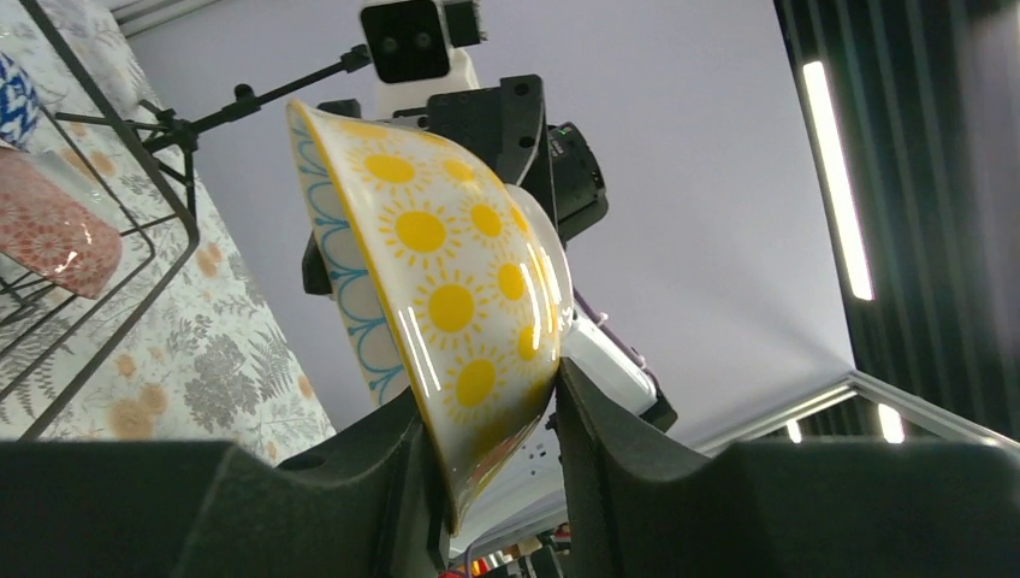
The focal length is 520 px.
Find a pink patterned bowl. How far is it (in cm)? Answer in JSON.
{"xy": [58, 240], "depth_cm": 30.5}
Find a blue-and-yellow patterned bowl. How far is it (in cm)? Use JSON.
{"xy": [466, 270], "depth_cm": 10.8}
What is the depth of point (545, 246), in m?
0.14
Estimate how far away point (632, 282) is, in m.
0.92
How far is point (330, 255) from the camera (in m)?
0.19
